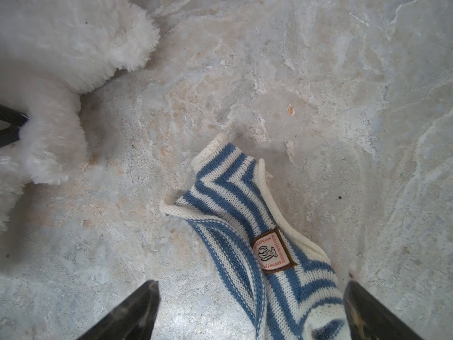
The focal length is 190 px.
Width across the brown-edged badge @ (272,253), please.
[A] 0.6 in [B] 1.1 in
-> B
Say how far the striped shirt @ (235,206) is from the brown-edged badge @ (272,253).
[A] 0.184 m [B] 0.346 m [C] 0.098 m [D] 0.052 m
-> D
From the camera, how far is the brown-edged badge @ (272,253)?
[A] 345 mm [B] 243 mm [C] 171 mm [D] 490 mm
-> C
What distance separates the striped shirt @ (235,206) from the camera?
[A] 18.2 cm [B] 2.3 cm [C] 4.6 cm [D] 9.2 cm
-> A
